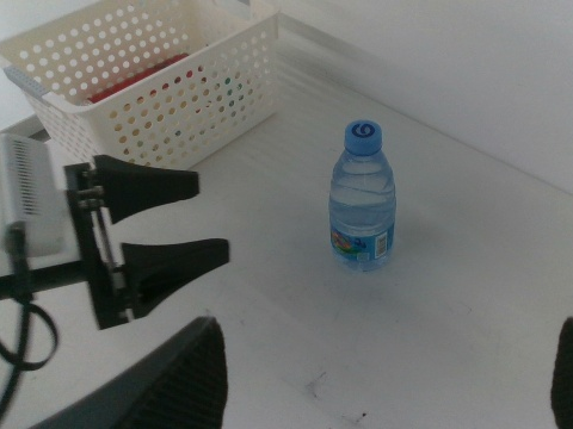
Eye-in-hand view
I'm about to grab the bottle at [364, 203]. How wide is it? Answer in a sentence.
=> A gripper closing on the bottle at [364, 203] needs an opening of about 2.4 inches.
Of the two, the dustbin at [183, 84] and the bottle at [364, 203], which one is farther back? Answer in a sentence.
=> When the dustbin at [183, 84] and the bottle at [364, 203] are compared by camera distance, the farther is the dustbin.
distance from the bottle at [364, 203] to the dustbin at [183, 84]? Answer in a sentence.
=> Taking depth into account, the bottle at [364, 203] and the dustbin at [183, 84] are 9.7 inches apart.
